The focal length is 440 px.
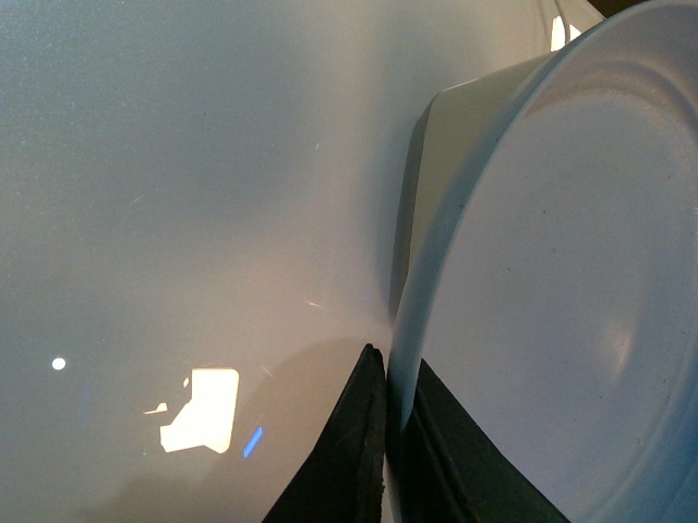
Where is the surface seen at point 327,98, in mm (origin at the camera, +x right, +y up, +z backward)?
(-18, 144, -370)

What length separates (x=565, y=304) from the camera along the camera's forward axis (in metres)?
0.15

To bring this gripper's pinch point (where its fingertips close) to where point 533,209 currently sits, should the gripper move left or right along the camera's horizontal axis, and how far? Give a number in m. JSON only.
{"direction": "right", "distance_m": 0.047}

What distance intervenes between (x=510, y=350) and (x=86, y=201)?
0.26m

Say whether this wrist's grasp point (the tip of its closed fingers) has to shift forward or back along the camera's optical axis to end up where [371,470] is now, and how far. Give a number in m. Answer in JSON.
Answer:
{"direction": "back", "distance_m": 0.035}

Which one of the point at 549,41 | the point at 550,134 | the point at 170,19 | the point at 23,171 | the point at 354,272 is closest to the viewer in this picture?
the point at 550,134

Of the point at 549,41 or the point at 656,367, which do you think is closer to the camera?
the point at 656,367

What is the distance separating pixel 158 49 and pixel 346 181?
0.17 metres

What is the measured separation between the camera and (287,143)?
13.81 inches

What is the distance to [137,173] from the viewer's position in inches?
11.37

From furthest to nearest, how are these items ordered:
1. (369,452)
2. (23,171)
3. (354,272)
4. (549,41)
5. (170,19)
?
(549,41) > (354,272) > (170,19) > (23,171) > (369,452)

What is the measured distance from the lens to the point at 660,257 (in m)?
0.17

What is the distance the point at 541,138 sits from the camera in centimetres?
12.7

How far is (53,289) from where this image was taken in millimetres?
264

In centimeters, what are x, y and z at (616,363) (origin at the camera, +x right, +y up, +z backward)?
(10.8, -3.9, -17.4)

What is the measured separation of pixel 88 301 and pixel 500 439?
0.26m

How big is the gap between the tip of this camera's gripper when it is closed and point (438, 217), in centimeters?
3.6

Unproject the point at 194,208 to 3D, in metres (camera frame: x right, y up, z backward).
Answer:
(-0.110, 0.042, -0.312)

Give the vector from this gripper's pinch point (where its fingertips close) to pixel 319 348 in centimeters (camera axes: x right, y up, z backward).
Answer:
(-3.4, -4.7, -27.1)

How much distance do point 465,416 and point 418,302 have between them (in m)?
0.02

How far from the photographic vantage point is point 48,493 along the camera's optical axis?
0.27 meters

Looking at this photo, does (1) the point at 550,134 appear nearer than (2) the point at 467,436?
No

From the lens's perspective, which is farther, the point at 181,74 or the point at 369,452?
the point at 181,74

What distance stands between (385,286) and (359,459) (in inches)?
13.48

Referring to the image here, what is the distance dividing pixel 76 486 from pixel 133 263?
0.15 meters

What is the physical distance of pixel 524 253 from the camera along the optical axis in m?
0.13

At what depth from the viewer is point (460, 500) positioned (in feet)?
0.20
